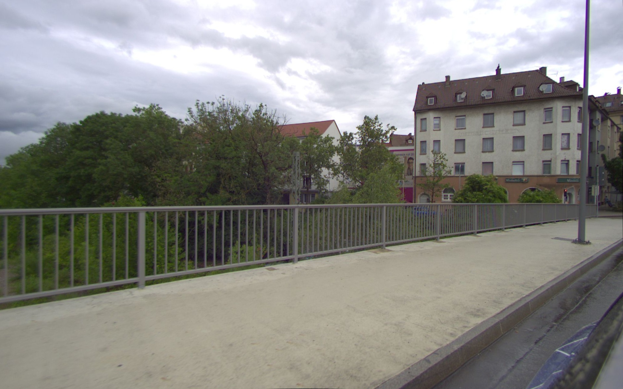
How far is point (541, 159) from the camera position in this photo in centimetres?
3986

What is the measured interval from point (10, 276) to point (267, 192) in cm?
2584

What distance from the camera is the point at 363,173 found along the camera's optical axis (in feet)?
112

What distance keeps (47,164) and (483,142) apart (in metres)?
66.4

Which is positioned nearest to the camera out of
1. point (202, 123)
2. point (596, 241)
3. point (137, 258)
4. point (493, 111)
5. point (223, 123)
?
point (596, 241)

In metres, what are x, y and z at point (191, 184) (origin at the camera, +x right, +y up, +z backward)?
(-13.12, 0.64, -36.65)

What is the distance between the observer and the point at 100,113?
48178mm

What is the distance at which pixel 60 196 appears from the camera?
4707cm

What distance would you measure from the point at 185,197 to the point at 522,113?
1674 inches

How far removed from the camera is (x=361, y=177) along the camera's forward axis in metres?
34.7

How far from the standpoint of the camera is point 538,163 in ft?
131

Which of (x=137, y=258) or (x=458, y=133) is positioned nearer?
(x=137, y=258)

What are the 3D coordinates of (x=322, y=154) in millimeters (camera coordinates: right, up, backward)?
(1716, 4105, -37850)

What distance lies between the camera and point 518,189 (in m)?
41.0

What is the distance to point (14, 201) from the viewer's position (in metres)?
42.1

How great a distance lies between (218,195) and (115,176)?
1721cm

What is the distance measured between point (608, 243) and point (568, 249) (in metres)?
2.69

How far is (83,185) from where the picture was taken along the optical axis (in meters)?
43.8

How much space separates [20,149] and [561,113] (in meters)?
103

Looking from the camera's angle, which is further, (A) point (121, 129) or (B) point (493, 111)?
(A) point (121, 129)

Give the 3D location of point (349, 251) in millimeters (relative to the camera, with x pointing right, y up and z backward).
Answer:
(1945, -2662, -14807)

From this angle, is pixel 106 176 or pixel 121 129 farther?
pixel 121 129

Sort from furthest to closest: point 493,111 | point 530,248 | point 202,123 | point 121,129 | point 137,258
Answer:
point 121,129 > point 493,111 > point 202,123 > point 137,258 > point 530,248
